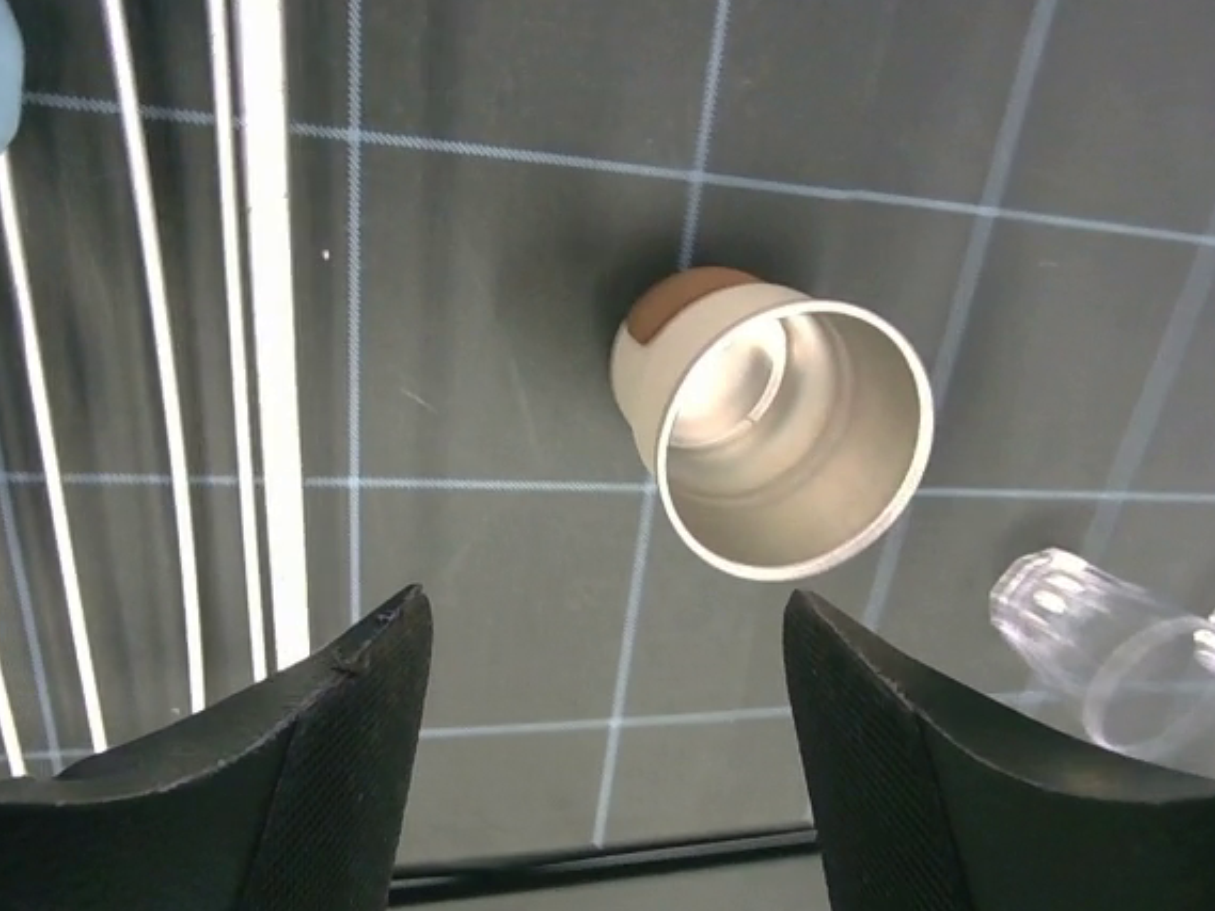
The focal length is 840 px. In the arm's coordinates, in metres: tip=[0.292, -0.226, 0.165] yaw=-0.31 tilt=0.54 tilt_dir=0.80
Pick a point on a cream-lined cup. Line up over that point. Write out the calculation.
Cream-lined cup: pixel (778, 404)
Going straight down, the gripper lands at: (495, 395)
Offset right in the picture ≈ 0.095 m
Offset up in the picture ≈ -0.004 m
Picture right, in the arm's axes = (cos(yaw), sin(yaw)) = (cos(-0.31), sin(-0.31)) = (0.952, -0.305)
Picture up, in the arm's axes = (-sin(yaw), cos(yaw)) = (0.305, 0.952)
Move = offset right × picture right + offset up × picture up = 0.095 × (0.952, -0.305) + (-0.004) × (0.305, 0.952) = (0.089, -0.033) m
Target = tip + move = (0.292, -0.226) + (0.089, -0.033) = (0.381, -0.259) m
Length of the move = √(0.089² + (-0.033)²) = 0.095 m
Lined up before the move (within 0.02 m)? 0.095 ≥ 0.02, so no
